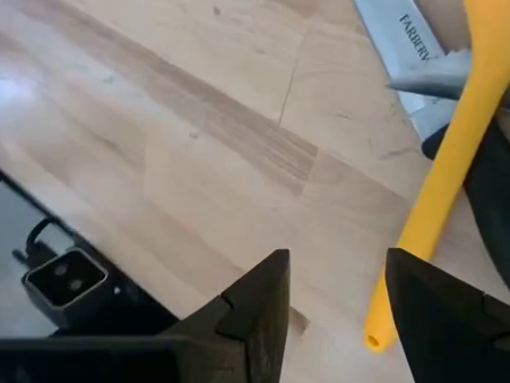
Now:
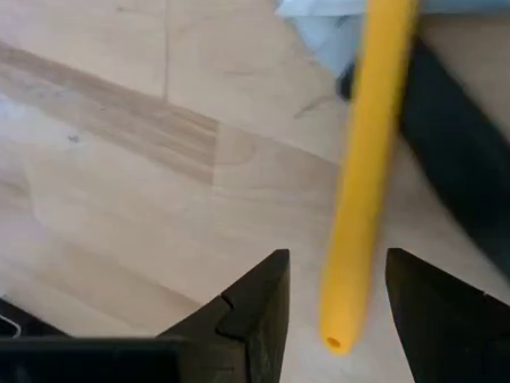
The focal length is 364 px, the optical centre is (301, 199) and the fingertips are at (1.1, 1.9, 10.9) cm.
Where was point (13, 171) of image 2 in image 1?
[134, 150]
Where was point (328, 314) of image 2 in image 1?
[373, 317]
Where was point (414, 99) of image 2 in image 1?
[483, 168]
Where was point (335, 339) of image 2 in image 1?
[375, 338]
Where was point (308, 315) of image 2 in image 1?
[354, 316]
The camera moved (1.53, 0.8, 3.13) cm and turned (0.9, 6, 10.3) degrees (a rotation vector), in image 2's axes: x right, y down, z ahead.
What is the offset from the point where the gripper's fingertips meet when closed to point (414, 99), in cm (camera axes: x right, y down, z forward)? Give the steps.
Match in image 1: (483, 168)
Lens distortion: small
With the camera's turn undone = (483, 168) rotated by (-0.9, -6, -10.3) degrees = (430, 148)
Parallax in y = 148 - 99 = 49 px
Pixels from centre = 148 - 199 = -51 px
Depth = (focal length · move down - pixels from centre · move ahead) / parallax = (364 · 0.8 - (-51) · 3.13) / 49 = (291.2 - (-159.63)) / 49 = 450.83 / 49 = 9.2 cm
Right of the camera = (x - centre x) · depth / focal length = (414 - 301) · 9.2 / 364 = 2.9 cm
Down from the camera = (y - centre y) · depth / focal length = (99 - 199) · 9.2 / 364 = -2.5 cm
Offset = (right, down, depth) - fingertips = (2.9, -2.5, 9.2) - (1.1, 1.9, 10.9) = (1.8, -4.4, -1.7) cm
If I closed now, would that point be between the fingertips? no
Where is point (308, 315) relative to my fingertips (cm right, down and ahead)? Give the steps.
Match in image 1: (354, 316)
Lens distortion: small
With the camera's turn undone = (354, 316) rotated by (-0.9, -6, -10.3) degrees = (336, 313)
Parallax in x = 336 - 308 = 28 px
Pixels from centre = 336 - 301 = 35 px
Depth = (focal length · move right - pixels from centre · move ahead) / parallax = (364 · 1.53 - 35 · 3.13) / 28 = (556.92 - 109.55) / 28 = 447.37 / 28 = 16.0 cm
Right of the camera = (x - centre x) · depth / focal length = (308 - 301) · 16.0 / 364 = 0.3 cm
Down from the camera = (y - centre y) · depth / focal length = (315 - 199) · 16.0 / 364 = 5.1 cm
Offset = (right, down, depth) - fingertips = (0.3, 5.1, 16.0) - (1.1, 1.9, 10.9) = (-0.8, 3.2, 5.1) cm
If I closed now, would that point be between the fingertips? no
